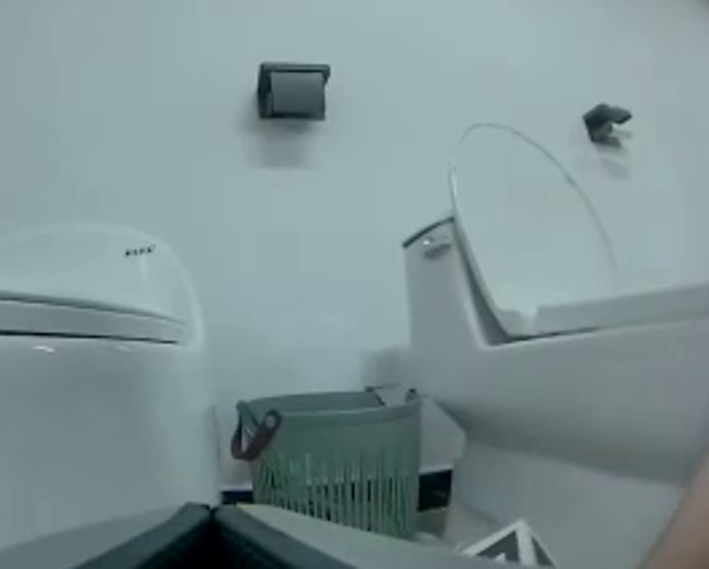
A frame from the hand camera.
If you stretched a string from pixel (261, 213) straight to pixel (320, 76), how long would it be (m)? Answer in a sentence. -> It's about 0.381 metres.
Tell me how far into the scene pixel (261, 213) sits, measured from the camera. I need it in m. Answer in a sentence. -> The camera is 0.965 metres from pixel (261, 213).
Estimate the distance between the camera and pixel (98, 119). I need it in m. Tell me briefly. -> About 0.873 metres.
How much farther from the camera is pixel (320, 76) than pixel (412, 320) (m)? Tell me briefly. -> Roughly 0.165 metres farther from the camera.
